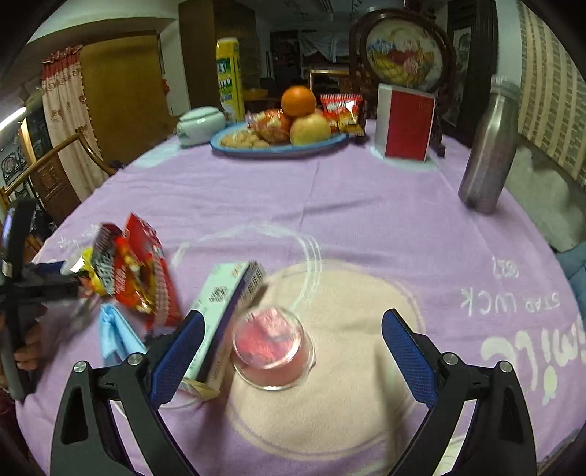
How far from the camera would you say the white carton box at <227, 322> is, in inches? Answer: About 5.1 inches
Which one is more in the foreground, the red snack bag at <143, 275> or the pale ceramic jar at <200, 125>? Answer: The red snack bag
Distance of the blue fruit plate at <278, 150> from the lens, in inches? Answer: About 14.0 inches
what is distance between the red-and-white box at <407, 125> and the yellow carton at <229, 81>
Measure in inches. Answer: About 17.8 inches
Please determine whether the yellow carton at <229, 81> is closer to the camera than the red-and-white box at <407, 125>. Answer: No
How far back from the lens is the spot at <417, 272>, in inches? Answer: About 7.2 inches
